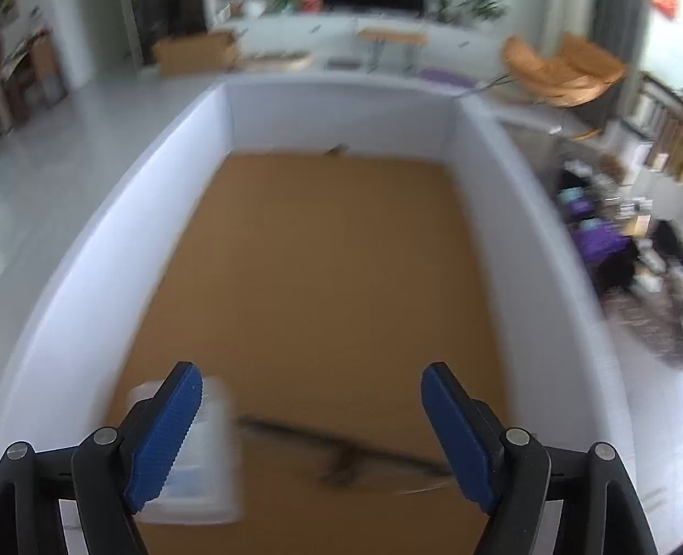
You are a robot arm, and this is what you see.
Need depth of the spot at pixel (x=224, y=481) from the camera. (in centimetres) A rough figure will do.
Maybe 18 centimetres.
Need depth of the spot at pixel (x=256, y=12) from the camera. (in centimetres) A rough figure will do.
Maybe 217 centimetres.
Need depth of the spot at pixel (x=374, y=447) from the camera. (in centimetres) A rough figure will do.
Maybe 20 centimetres.
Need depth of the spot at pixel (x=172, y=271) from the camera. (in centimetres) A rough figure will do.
Maybe 29 centimetres.
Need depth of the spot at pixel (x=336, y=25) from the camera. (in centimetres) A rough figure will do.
Maybe 217 centimetres.
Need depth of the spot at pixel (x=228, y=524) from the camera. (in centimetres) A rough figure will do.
Maybe 16 centimetres.
